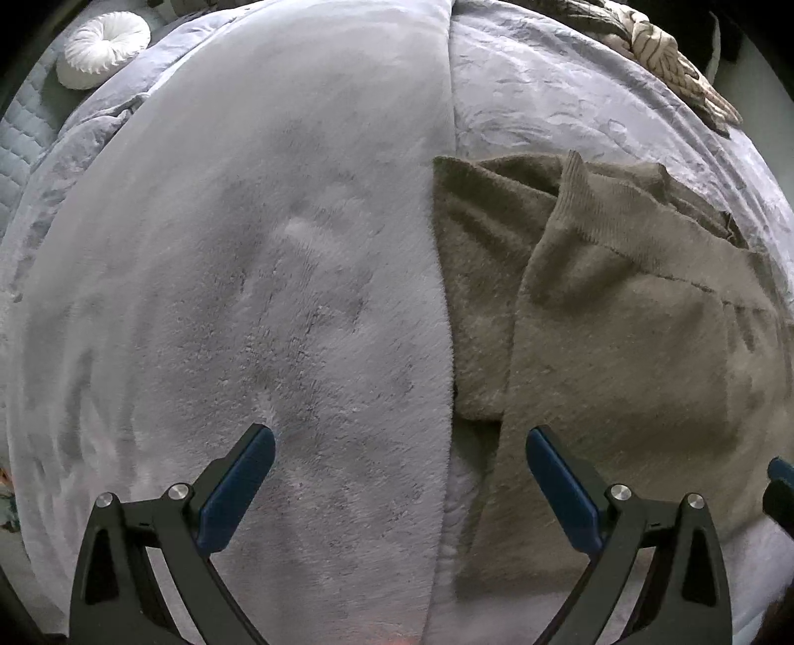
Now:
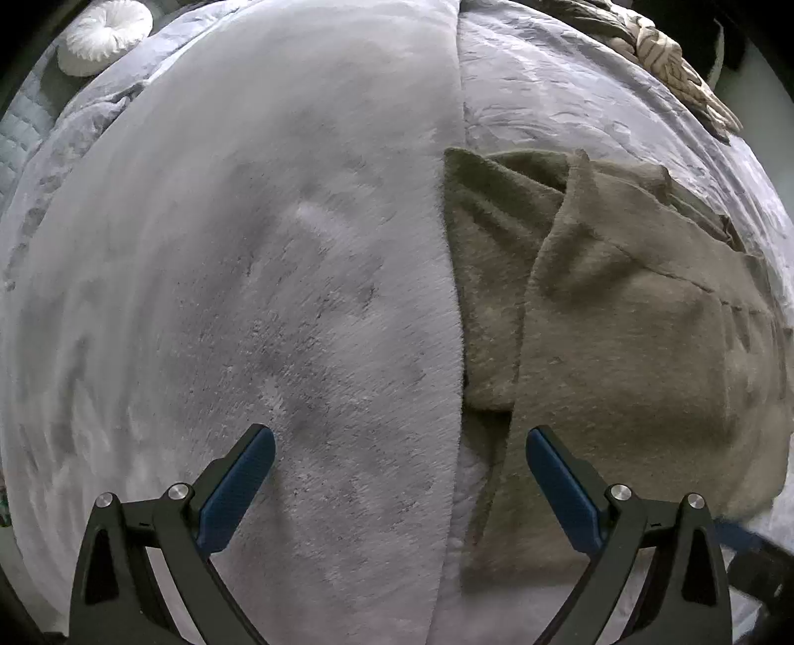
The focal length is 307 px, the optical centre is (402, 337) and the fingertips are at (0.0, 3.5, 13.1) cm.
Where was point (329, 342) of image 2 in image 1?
[319, 356]
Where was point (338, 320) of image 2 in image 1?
[327, 335]
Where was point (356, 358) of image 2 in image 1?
[345, 371]
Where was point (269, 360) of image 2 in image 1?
[262, 374]
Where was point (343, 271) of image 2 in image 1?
[332, 286]
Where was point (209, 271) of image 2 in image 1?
[204, 289]
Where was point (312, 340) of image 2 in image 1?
[302, 354]
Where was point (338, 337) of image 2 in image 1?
[328, 351]
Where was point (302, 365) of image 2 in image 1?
[293, 379]
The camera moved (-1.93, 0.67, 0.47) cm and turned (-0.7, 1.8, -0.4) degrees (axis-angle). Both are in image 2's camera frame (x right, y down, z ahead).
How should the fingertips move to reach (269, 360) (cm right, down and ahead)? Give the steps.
Same point in image 1: (262, 374)
Lens distortion: too large to triangulate
Estimated depth ~ 13.9 cm
Right of the camera ~ -6.5 cm
Down from the camera ~ 1.1 cm
From the fingertips = (right, down, depth) - fingertips = (-6.5, 1.1, 13.9) - (0.0, 3.5, 13.1) = (-6.5, -2.4, 0.8) cm
If I closed now, would that point be between the fingertips? no
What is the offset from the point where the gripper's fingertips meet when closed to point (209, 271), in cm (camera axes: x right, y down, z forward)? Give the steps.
Same point in image 1: (204, 289)
Lens distortion: too large to triangulate
Estimated depth ~ 15.1 cm
Right of the camera ~ -11.3 cm
Down from the camera ~ -3.9 cm
From the fingertips = (right, down, depth) - fingertips = (-11.3, -3.9, 15.1) - (0.0, 3.5, 13.1) = (-11.3, -7.4, 2.0) cm
If I closed now, would that point be between the fingertips? no
